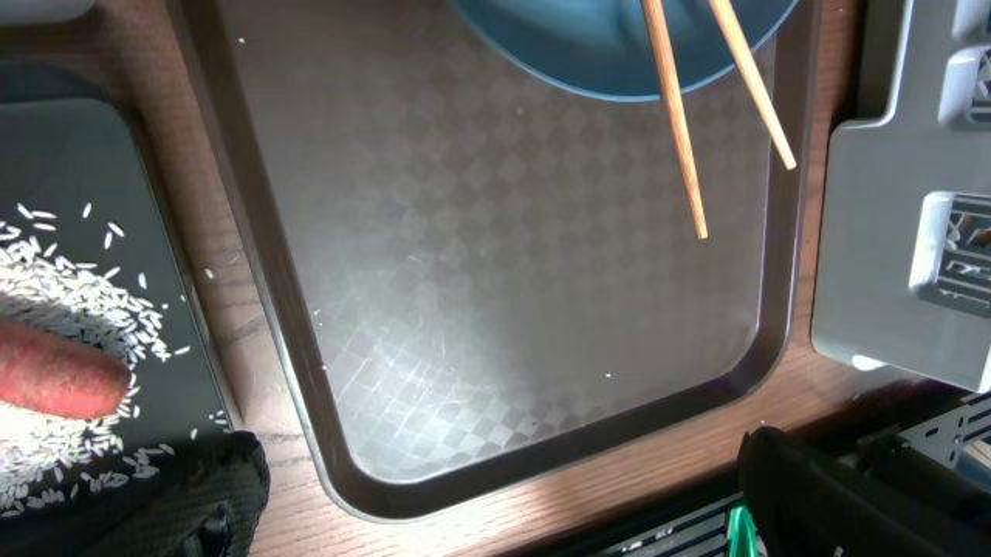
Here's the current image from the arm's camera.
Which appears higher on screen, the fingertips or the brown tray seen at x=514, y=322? the brown tray seen at x=514, y=322
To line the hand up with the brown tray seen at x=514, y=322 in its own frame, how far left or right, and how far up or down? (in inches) right 0.3 in; down 2.7 in
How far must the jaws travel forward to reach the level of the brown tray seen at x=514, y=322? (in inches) 6.4 in
